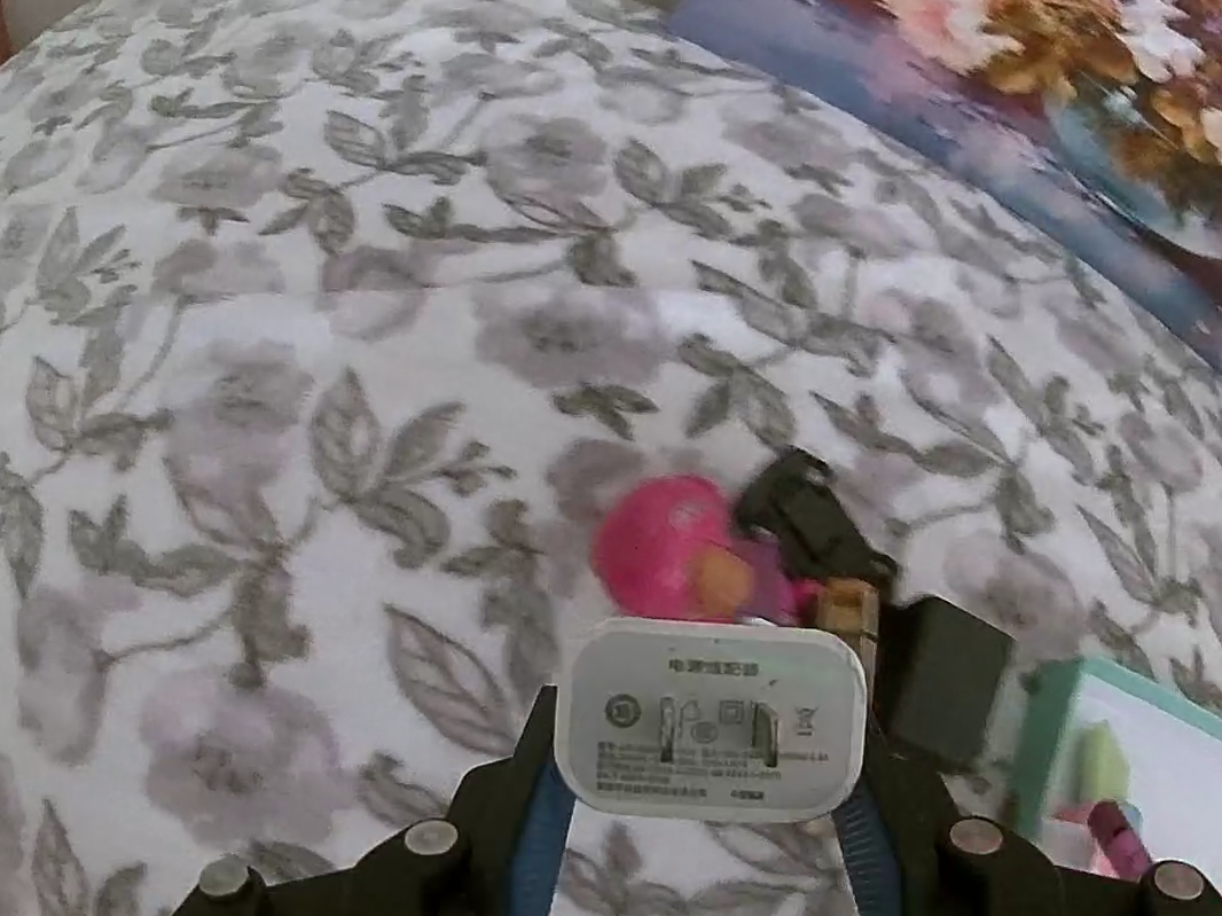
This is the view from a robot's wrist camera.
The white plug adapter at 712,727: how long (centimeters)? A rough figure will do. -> 4 centimeters.
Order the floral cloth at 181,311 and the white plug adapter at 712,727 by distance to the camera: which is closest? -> The white plug adapter.
